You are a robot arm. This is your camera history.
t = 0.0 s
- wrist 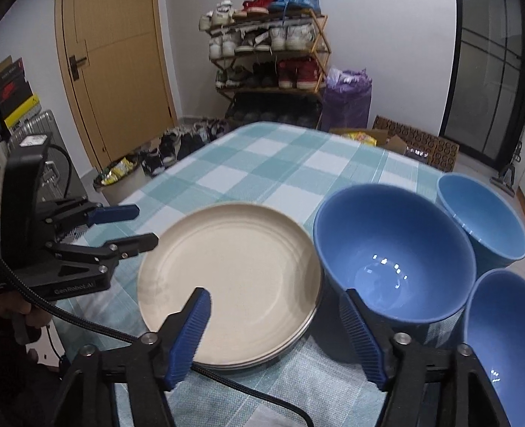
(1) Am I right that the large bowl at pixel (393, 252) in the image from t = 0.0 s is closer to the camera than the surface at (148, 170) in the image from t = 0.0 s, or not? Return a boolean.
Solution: True
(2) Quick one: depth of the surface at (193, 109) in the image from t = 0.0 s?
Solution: ~77.7 inches
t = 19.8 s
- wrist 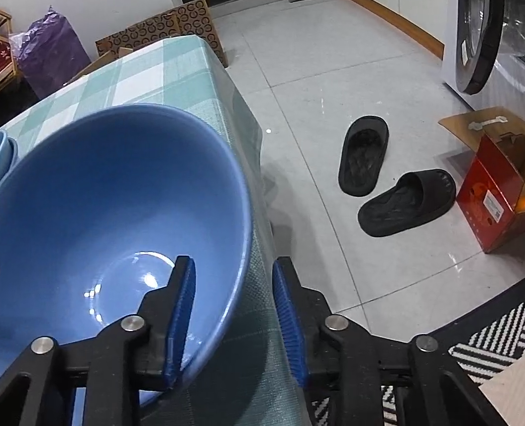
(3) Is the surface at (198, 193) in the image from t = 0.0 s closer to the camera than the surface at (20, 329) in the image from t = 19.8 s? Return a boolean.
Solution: False
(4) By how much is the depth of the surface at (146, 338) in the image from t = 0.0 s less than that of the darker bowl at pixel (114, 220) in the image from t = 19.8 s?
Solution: 4.6 inches
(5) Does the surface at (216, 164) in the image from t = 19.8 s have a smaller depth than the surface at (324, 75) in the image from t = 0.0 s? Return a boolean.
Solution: True
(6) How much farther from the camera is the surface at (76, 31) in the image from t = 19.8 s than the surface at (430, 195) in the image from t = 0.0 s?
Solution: 22.3 inches
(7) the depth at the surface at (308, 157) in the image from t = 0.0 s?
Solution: ~18.5 inches
